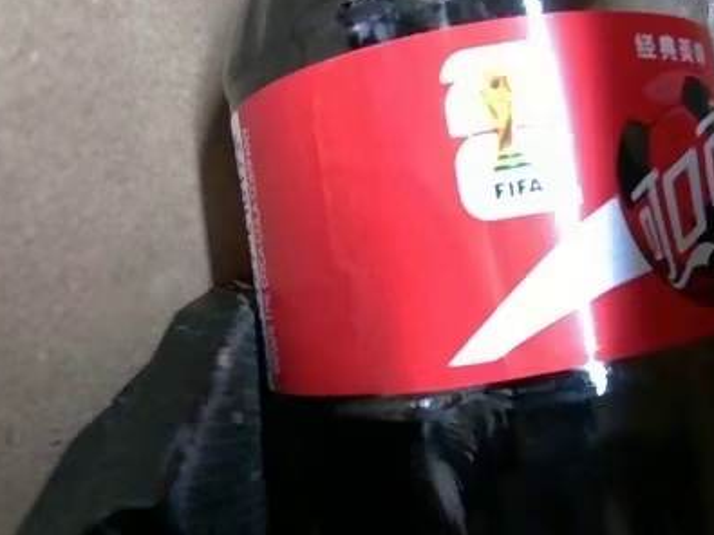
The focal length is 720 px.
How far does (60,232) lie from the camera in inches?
3.26

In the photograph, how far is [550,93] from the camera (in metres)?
0.065

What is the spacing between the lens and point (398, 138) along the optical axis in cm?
6.7

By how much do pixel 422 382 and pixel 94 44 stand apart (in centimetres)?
5.8

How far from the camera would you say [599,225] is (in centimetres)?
6.5

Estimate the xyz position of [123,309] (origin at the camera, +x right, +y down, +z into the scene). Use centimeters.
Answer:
(-2.7, 0.5, 8.7)

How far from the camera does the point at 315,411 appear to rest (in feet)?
0.240

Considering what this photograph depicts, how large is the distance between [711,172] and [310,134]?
42 mm

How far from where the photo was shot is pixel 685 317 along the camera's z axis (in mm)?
67

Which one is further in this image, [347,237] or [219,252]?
[219,252]

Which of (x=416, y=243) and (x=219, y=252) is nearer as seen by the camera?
(x=416, y=243)

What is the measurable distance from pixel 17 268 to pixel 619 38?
67mm

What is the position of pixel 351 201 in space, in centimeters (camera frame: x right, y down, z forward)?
(0.0, -0.6, 6.9)

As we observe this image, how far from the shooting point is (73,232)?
3.30 inches

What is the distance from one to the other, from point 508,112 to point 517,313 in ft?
0.061

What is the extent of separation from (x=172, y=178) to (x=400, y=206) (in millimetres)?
38

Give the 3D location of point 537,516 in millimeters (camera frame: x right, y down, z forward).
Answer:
(17, 23, 65)

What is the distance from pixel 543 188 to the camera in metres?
0.065

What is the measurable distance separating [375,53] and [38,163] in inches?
1.59

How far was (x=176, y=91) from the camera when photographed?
95 mm
